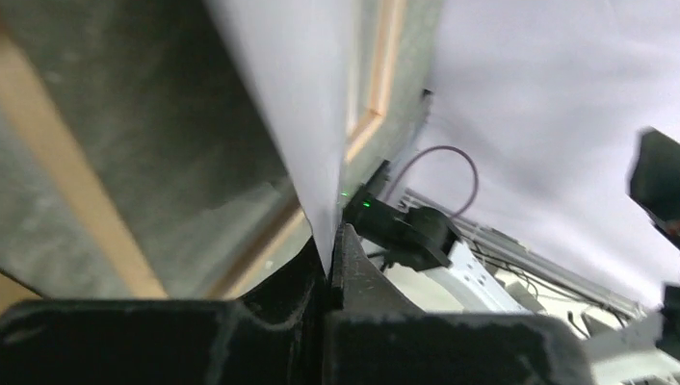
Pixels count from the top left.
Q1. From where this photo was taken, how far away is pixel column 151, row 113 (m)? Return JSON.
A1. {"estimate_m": 0.214}

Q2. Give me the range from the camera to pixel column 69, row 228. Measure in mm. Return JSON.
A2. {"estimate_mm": 202}

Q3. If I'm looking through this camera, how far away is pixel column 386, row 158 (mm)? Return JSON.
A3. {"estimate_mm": 688}

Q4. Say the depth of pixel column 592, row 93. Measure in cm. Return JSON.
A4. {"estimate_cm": 61.6}

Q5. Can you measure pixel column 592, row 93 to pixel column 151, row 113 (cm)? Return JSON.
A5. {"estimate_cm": 63.9}

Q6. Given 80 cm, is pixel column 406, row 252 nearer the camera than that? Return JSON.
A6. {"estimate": true}

